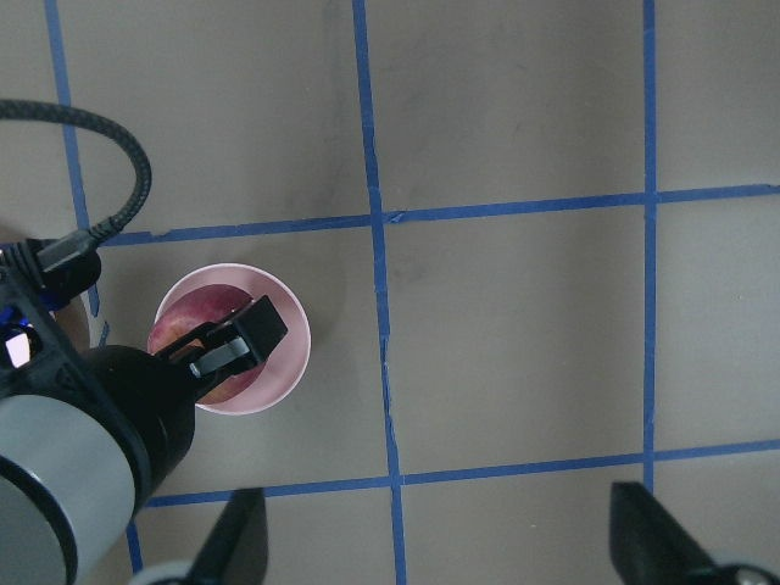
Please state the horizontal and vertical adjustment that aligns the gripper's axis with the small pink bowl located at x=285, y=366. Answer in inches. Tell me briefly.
Go 4.1 in left and 1.4 in down.
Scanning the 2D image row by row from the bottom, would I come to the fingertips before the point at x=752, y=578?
Nope.
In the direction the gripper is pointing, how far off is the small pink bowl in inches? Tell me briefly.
Roughly 12.1 in.
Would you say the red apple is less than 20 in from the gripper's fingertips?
Yep
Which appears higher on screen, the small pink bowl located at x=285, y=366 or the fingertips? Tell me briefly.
In the picture, the small pink bowl located at x=285, y=366 appears higher than the fingertips.
